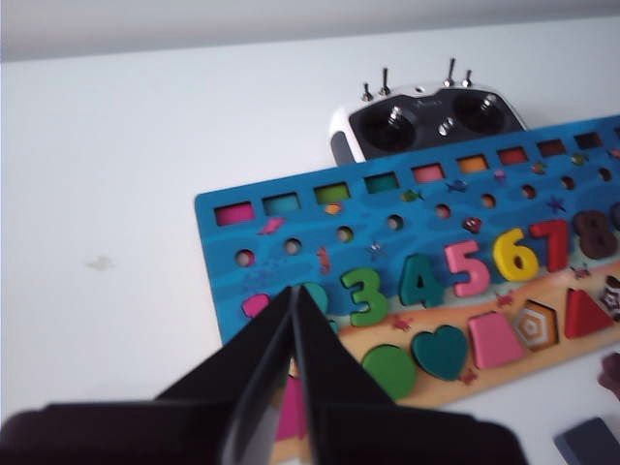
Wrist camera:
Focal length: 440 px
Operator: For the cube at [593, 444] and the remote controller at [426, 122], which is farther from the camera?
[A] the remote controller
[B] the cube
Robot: [A] the remote controller
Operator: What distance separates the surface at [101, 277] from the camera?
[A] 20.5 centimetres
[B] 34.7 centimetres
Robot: [B] 34.7 centimetres
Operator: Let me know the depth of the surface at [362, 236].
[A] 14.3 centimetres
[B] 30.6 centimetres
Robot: [B] 30.6 centimetres
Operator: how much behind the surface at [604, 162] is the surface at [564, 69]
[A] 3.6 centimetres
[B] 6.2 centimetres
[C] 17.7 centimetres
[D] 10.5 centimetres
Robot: [C] 17.7 centimetres
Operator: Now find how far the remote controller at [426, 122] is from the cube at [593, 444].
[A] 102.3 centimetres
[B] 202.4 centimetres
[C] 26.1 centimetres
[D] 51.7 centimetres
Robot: [C] 26.1 centimetres
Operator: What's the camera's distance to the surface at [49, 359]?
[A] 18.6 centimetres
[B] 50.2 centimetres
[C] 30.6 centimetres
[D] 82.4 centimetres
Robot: [C] 30.6 centimetres
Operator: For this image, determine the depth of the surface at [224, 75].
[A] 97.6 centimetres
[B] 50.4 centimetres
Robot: [B] 50.4 centimetres
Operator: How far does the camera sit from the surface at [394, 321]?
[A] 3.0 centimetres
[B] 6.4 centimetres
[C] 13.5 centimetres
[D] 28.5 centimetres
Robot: [D] 28.5 centimetres
